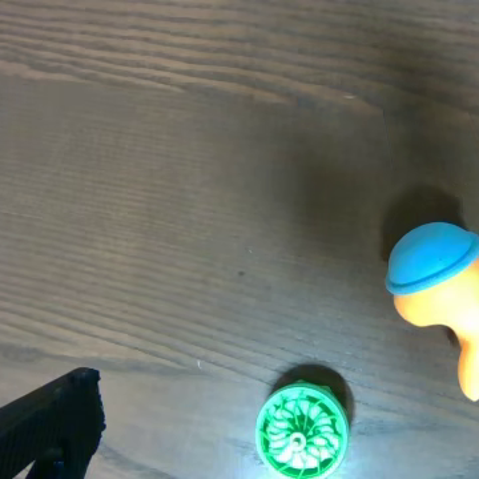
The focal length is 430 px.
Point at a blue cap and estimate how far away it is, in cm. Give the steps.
Location: (435, 252)
Edges: (388, 275), (472, 233)
Span in the image = sqrt((472 - 388)^2 + (275 - 233)^2) = 94 px
Physical span: about 4.7 cm
Distance from the camera = focal length * physical span / span in the image = 430 * 4.7 / 94 = 21.5 cm
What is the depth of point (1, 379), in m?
0.29
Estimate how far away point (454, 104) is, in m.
0.27
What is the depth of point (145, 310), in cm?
28.1
